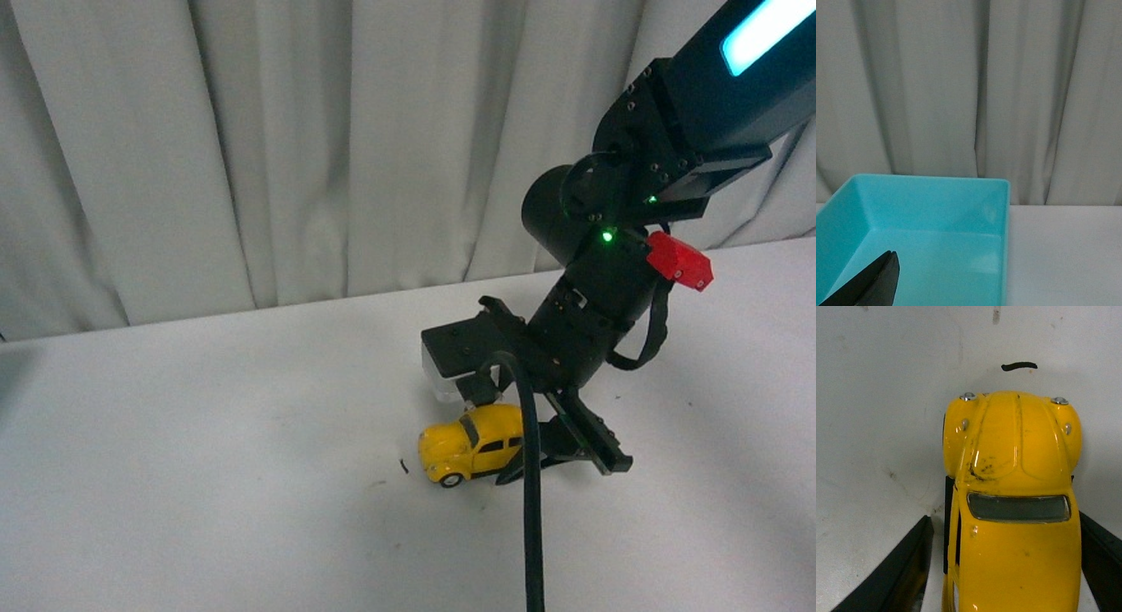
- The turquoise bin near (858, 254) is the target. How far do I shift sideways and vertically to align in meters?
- Left 0.206 metres, down 0.247 metres.
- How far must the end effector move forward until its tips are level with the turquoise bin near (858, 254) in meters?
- 0.274 metres.
